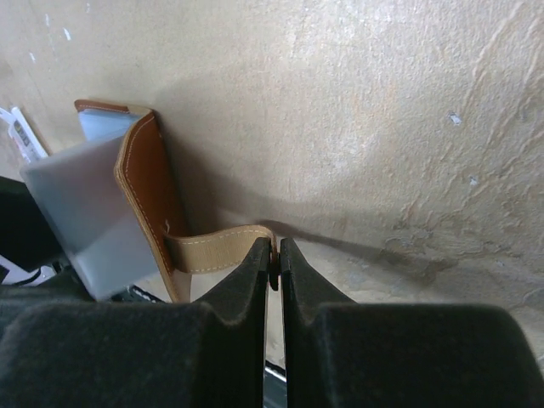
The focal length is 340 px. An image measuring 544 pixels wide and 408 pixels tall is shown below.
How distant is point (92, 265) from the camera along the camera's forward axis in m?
0.184

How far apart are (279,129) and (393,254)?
6.7 cm

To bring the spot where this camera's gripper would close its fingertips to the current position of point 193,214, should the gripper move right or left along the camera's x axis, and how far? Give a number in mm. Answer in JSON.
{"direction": "left", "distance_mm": 51}

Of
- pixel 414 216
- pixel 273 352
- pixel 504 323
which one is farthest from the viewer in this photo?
pixel 273 352

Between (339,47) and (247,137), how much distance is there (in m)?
0.058

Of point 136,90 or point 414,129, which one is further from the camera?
point 136,90

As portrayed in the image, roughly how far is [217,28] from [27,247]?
0.156 metres

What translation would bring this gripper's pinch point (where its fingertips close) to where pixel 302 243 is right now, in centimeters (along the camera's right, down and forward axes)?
(1.3, 0.1, 1.0)

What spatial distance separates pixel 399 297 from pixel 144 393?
127mm

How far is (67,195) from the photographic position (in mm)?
165

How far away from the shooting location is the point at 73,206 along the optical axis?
0.169 metres

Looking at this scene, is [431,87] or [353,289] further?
[353,289]

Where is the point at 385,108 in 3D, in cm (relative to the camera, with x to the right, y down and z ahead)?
(3.4, -3.2, 10.5)

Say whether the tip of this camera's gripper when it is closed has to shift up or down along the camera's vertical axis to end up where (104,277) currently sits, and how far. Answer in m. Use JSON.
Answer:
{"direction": "down", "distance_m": 0.023}

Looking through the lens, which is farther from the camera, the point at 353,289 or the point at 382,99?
the point at 353,289

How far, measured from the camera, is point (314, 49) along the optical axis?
4.32 inches

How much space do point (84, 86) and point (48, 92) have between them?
2.63 inches

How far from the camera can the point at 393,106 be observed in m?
0.103

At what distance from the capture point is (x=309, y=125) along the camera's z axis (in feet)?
0.412

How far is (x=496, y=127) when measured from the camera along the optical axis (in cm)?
8.9

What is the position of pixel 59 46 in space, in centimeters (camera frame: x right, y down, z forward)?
(-14.1, -10.5, 21.3)

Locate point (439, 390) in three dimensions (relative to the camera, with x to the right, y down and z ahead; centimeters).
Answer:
(1.4, 1.6, 2.9)

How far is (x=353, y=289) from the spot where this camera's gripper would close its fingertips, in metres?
0.042

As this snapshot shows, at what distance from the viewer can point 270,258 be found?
0.446 ft

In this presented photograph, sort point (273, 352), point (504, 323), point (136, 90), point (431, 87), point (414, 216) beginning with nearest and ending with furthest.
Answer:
point (504, 323), point (431, 87), point (414, 216), point (136, 90), point (273, 352)

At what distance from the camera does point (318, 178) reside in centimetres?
13.5

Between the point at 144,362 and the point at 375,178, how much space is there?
4.05 inches
